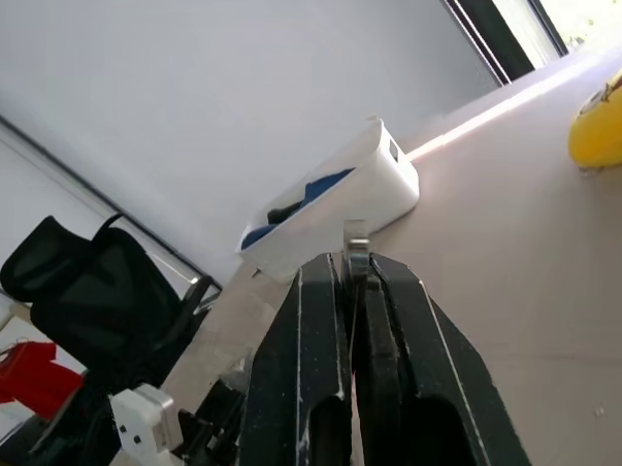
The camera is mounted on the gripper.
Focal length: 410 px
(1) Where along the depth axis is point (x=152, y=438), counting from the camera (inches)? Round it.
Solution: 11 in
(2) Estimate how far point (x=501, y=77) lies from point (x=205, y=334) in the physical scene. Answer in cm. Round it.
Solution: 81 cm
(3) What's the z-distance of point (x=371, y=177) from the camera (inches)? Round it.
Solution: 19 in
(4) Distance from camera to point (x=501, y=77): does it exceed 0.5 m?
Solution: yes
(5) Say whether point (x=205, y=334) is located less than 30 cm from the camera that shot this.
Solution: no
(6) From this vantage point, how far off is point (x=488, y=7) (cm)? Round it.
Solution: 81 cm
